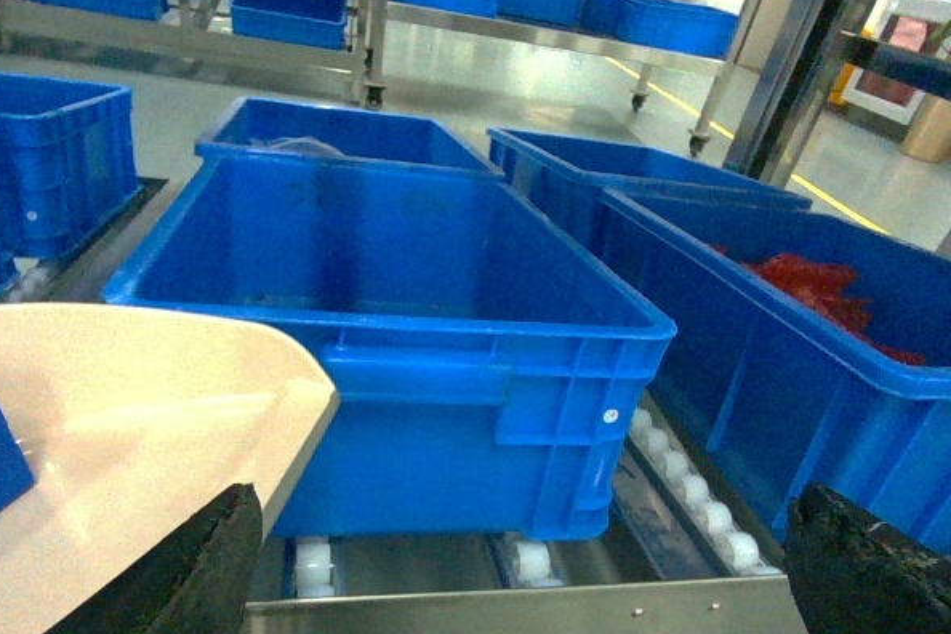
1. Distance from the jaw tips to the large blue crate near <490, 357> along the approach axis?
Still 9.2 in.
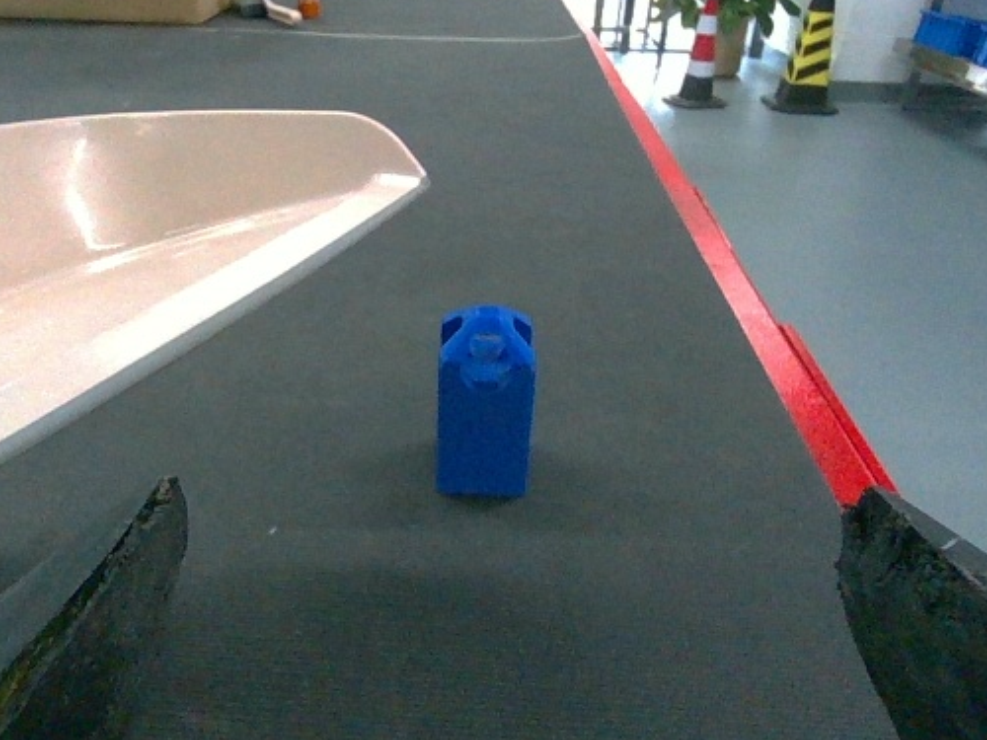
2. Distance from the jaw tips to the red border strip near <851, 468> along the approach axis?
Still 9.6 in.
